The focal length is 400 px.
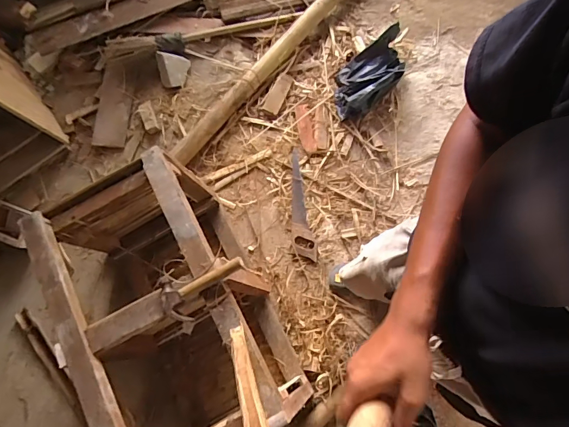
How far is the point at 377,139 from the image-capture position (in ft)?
5.00

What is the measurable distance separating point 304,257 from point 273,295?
166mm

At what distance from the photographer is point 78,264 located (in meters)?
1.53

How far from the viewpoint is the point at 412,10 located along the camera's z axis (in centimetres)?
167.1

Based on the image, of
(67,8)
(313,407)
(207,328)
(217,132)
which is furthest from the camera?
(67,8)

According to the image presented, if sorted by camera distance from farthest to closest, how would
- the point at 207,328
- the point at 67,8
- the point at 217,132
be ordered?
the point at 67,8, the point at 217,132, the point at 207,328

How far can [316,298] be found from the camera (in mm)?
1382

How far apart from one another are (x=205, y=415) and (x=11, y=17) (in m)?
1.70

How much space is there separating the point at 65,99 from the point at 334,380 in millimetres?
1496

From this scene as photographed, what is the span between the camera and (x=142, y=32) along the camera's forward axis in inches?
65.01

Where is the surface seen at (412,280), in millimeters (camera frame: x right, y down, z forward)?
(134, 69, 408)

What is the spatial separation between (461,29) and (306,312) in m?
1.34

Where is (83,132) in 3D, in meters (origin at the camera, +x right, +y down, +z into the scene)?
(-0.802, -0.327, 1.704)

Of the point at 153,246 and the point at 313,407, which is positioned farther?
the point at 153,246

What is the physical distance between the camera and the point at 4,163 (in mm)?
1628

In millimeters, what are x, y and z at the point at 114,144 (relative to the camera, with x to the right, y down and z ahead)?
(-646, -266, 1618)

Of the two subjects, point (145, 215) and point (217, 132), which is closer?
point (145, 215)

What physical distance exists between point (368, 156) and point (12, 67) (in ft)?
4.60

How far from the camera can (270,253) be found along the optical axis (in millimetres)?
1452

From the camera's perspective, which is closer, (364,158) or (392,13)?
(364,158)

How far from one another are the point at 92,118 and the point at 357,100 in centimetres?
107.4

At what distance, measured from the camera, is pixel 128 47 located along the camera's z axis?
1641 mm

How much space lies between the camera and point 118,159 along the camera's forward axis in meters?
1.65
